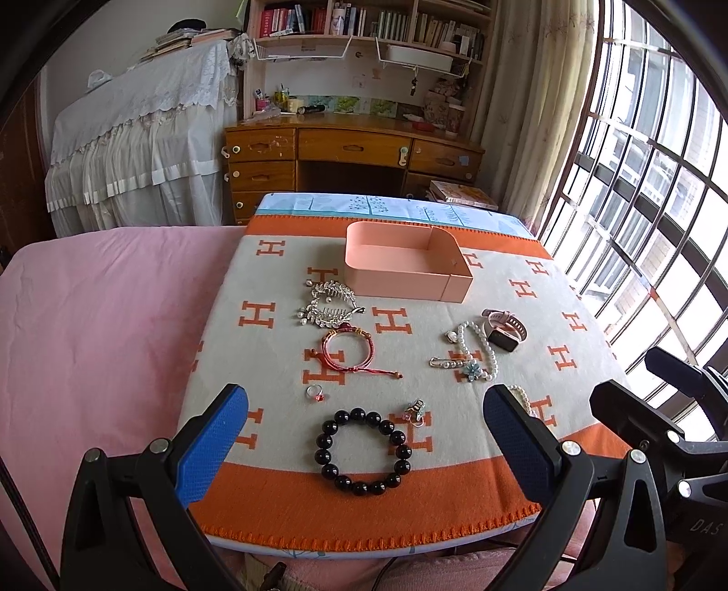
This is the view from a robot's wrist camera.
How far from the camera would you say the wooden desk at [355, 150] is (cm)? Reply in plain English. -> Estimated at 108.4 centimeters.
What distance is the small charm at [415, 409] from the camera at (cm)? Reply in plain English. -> Approximately 27.2 centimeters.
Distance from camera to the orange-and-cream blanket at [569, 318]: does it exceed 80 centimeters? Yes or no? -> no
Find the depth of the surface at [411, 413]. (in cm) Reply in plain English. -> The camera is 26.9 centimeters from the surface at [411, 413].
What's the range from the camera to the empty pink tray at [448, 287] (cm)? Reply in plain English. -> 37.7 centimeters.
